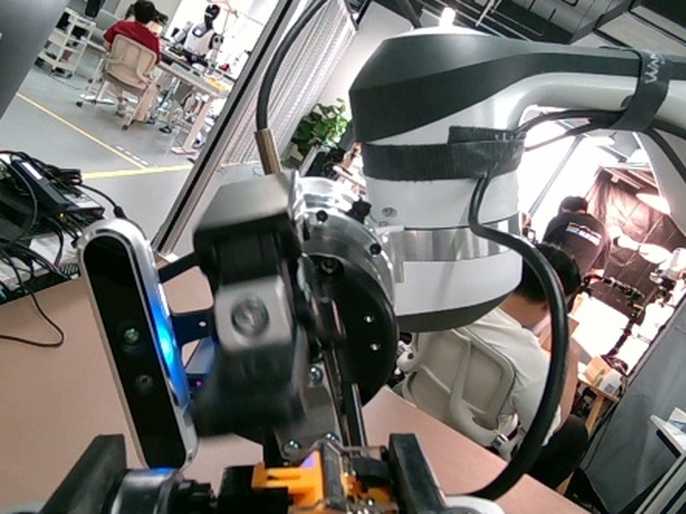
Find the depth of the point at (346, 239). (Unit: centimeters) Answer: 29.2 cm
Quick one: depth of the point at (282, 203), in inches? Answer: 8.0 in
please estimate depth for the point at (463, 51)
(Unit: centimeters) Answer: 35.3 cm
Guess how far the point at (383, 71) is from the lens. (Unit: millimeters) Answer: 364 mm
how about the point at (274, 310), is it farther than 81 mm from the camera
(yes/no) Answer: yes
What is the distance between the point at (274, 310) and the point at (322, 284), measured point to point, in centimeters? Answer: 8.5 cm
